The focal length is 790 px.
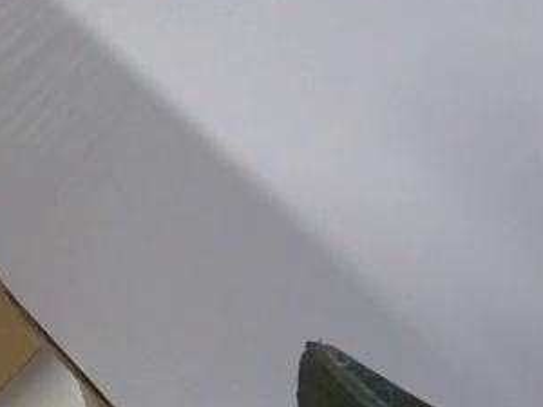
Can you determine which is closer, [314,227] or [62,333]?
[62,333]

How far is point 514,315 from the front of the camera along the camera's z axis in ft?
1.155

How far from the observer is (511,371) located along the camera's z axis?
0.349m

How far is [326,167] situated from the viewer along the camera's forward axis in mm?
335

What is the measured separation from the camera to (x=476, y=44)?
0.361 metres

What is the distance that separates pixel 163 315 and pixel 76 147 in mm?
75

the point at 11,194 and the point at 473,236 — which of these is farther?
the point at 473,236

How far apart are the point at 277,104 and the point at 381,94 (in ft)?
0.147

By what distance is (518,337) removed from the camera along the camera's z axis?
351 mm

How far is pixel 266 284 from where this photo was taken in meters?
0.322

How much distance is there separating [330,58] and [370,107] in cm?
2.6

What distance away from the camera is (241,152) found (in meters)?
0.326

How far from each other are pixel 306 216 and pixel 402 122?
58 millimetres

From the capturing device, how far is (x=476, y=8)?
363 millimetres

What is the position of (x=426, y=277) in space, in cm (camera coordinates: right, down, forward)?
(6.2, 3.1, 34.3)

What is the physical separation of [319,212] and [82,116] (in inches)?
4.11

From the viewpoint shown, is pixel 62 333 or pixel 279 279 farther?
pixel 279 279

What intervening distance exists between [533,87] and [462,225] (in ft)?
0.225

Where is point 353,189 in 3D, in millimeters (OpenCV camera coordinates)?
(32, -5, 338)

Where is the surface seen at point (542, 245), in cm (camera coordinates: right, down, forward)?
(11.2, 1.9, 35.9)

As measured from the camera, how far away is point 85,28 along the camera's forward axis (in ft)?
1.027
